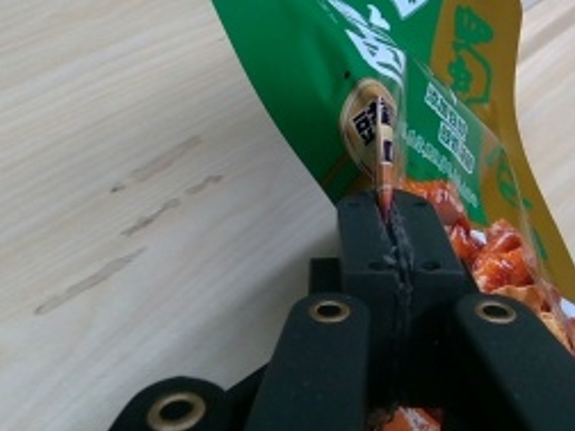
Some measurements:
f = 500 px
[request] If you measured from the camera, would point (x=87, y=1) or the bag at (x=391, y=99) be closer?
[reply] bag at (x=391, y=99)
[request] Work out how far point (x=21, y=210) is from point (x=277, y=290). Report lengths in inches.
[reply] 4.8
